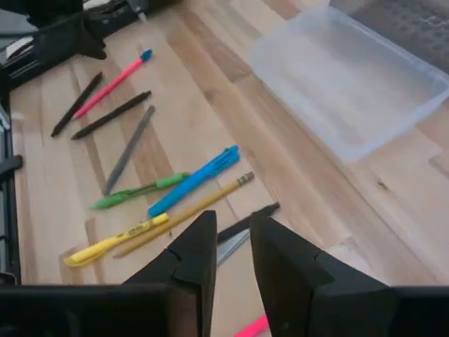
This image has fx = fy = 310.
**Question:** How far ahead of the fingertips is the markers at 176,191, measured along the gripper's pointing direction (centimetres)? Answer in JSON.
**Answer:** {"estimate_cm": 23.9}

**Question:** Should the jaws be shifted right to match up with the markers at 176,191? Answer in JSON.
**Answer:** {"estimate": false}

